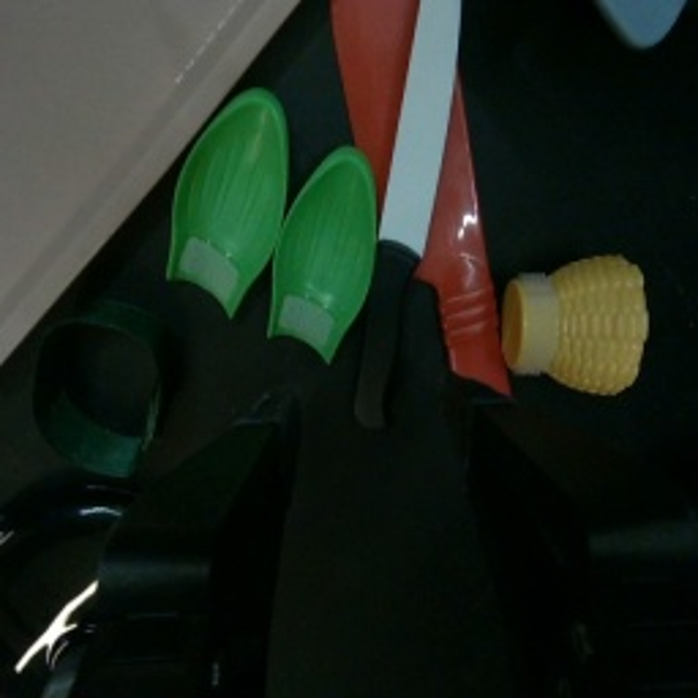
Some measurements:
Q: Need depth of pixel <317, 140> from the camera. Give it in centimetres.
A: 14.6 cm
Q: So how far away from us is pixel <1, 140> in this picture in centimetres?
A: 13.7 cm
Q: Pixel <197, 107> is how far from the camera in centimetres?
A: 13.8 cm
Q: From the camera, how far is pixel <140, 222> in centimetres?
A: 14.5 cm
